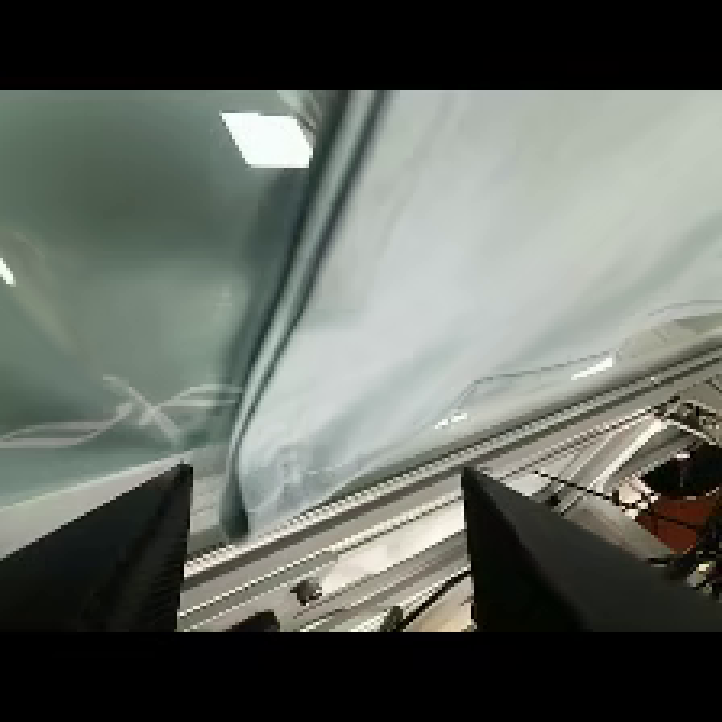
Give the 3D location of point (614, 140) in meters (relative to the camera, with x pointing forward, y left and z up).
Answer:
(0.193, -0.069, 0.058)

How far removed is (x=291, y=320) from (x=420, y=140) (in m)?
0.049

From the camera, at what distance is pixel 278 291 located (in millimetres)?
164

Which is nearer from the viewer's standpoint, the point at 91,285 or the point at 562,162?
the point at 91,285

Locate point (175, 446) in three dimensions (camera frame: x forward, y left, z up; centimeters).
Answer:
(18.9, 3.9, -1.8)

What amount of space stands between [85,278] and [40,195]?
0.020 meters

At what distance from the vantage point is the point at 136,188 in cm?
12.3

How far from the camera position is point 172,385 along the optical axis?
0.169 meters

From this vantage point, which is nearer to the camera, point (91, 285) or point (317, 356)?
point (91, 285)

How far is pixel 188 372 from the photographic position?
0.169 meters

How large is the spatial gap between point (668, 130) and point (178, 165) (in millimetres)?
143

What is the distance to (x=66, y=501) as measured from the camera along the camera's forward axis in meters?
0.180

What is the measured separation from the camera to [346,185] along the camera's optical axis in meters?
0.150

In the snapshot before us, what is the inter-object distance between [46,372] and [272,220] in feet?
0.166

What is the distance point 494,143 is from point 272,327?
0.205 ft

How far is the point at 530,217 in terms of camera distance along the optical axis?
0.200m

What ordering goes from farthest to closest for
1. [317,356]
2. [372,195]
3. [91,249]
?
[317,356] → [372,195] → [91,249]

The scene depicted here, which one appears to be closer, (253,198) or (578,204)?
(253,198)

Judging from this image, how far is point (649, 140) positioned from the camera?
8.02 inches

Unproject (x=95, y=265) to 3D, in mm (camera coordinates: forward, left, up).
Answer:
(130, 41, 18)

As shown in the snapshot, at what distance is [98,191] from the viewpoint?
0.392 ft

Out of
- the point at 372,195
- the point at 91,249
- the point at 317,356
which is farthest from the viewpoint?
the point at 317,356

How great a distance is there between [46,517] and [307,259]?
0.087 m
